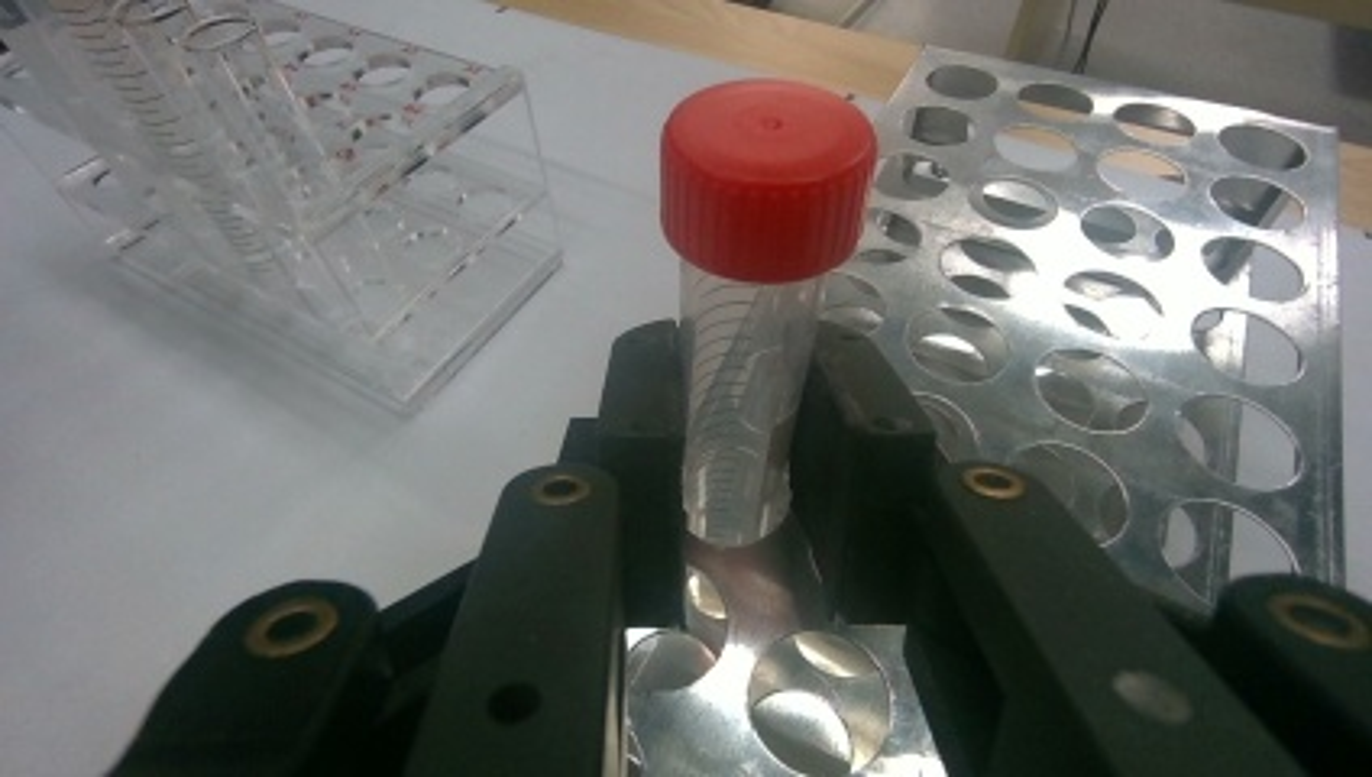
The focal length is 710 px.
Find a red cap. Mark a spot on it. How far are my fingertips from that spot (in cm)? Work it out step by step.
Where the fingertips would meet: pixel (740, 429), depth ~ 11.2 cm
Red cap: pixel (768, 147), depth ~ 5.9 cm
Forward = object depth - fingertip depth = 5.9 - 11.2 = -5.3 cm
Right of the fingertips ~ -0.2 cm
Down from the fingertips ~ -2.7 cm
Total distance = sqrt(forward**2 + right**2 + down**2) = sqrt((-5.3)**2 + (-0.2)**2 + (-2.7)**2) = 6.0 cm
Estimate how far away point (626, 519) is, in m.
0.077
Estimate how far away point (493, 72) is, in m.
0.200
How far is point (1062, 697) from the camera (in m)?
0.048
